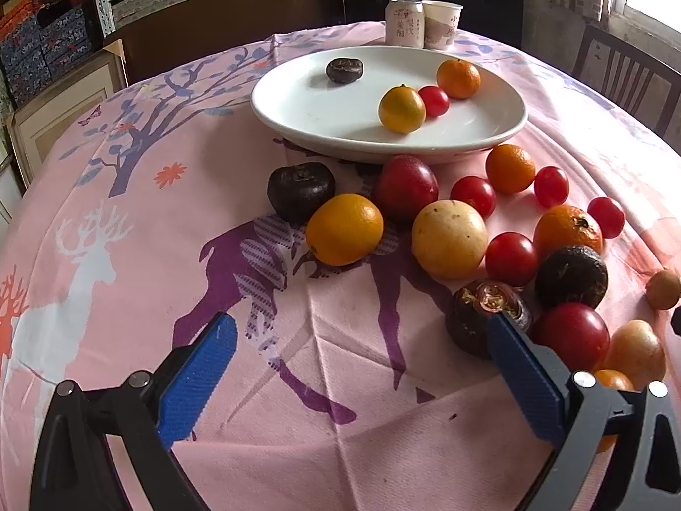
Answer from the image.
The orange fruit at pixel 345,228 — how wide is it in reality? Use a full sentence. Width-wise, the orange fruit at pixel 345,228 comes in at 40 millimeters.
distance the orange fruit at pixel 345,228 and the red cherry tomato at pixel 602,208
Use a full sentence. The 3D distance between the orange fruit at pixel 345,228 and the red cherry tomato at pixel 602,208 comes to 174 millimeters.
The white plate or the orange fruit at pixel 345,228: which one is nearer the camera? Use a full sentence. For the white plate versus the orange fruit at pixel 345,228, closer to the camera is the orange fruit.
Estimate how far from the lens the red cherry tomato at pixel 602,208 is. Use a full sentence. Relative to the camera, the red cherry tomato at pixel 602,208 sits at a depth of 162 millimeters.
